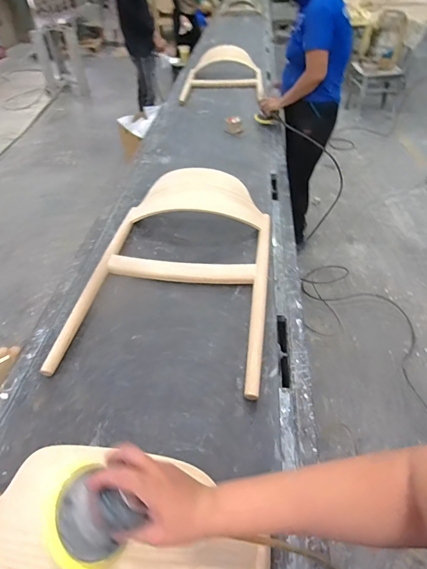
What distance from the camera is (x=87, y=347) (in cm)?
91.5

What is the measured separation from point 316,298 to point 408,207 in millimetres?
1087

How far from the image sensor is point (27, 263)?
234.8 cm

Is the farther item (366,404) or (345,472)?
(366,404)

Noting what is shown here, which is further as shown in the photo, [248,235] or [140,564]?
[248,235]

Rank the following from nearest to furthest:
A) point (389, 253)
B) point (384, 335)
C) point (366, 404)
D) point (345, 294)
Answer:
point (366, 404), point (384, 335), point (345, 294), point (389, 253)

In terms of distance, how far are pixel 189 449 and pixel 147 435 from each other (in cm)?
9.4

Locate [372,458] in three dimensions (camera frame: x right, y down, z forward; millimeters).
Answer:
(162, 178, 376)

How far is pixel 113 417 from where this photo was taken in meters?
0.81

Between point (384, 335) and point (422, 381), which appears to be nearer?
point (422, 381)

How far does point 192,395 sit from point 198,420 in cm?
6.2

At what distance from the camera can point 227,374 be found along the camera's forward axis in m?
0.86

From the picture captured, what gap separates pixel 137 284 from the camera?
1055mm

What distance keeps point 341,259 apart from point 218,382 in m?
1.57

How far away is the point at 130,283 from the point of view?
1.06m

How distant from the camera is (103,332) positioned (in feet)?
3.10

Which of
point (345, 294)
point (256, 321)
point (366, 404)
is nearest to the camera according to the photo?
point (256, 321)

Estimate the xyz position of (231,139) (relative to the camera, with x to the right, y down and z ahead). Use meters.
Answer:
(0.089, -0.733, 1.858)

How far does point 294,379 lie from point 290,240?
528 millimetres

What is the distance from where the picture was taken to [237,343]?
92.4 centimetres

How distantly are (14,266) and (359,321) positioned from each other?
2062 millimetres

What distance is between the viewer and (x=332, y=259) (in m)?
2.22

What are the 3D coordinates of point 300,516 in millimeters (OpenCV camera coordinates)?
(89, 236, 375)
